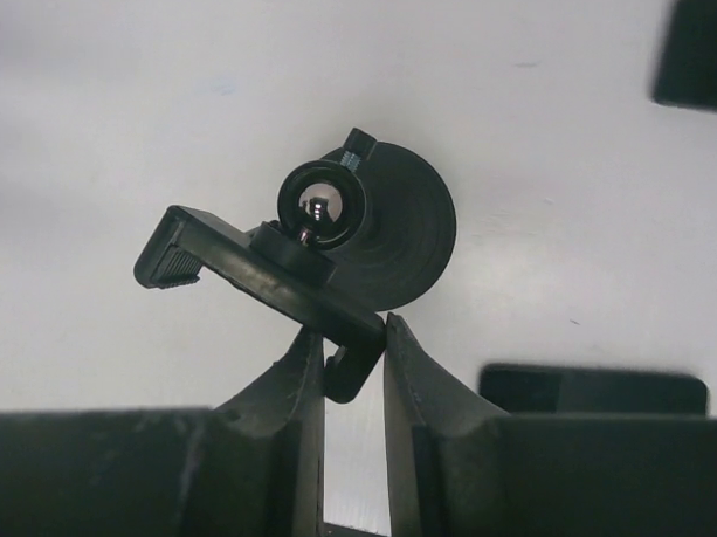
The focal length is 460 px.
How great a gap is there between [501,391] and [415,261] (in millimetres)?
107

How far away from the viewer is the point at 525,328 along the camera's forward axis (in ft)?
1.009

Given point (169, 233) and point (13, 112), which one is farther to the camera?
point (13, 112)

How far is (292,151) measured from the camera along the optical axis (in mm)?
318

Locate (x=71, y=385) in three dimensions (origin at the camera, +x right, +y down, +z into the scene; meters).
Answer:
(-0.223, 0.091, 0.352)

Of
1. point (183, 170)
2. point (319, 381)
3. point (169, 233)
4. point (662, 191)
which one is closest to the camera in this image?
point (319, 381)

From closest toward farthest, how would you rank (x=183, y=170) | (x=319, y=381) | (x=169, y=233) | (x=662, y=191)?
(x=319, y=381), (x=169, y=233), (x=662, y=191), (x=183, y=170)

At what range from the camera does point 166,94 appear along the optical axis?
0.327 m

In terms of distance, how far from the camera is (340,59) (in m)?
0.310

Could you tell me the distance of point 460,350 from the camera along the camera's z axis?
1.030 ft

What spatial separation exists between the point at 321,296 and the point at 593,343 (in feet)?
0.811

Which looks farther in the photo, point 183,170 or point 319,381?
point 183,170

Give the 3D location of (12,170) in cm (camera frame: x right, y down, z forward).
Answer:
(-26.4, -7.5, 34.5)

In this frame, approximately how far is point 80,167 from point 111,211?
4.0cm

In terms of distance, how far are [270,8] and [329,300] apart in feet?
0.885

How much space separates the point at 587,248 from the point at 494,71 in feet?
0.432

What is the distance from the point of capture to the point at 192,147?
327 mm

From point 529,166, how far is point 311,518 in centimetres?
27.8

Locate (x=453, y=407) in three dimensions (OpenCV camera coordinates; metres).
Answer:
(0.016, 0.023, 0.075)

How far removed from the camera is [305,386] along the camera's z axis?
89mm

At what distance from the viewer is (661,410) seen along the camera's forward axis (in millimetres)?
292

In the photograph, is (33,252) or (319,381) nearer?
(319,381)

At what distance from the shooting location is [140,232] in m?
0.336
